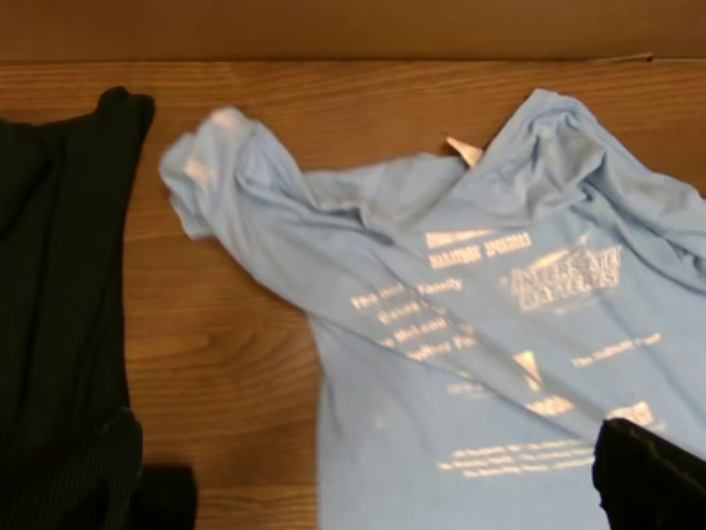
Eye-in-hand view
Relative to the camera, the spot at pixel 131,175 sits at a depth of 422 millimetres.
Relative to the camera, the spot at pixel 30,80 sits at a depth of 441 millimetres.
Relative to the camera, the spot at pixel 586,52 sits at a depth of 470 millimetres.
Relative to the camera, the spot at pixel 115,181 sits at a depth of 418 millimetres.
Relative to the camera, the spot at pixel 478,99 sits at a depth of 461 millimetres.
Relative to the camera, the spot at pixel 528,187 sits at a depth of 446 millimetres.
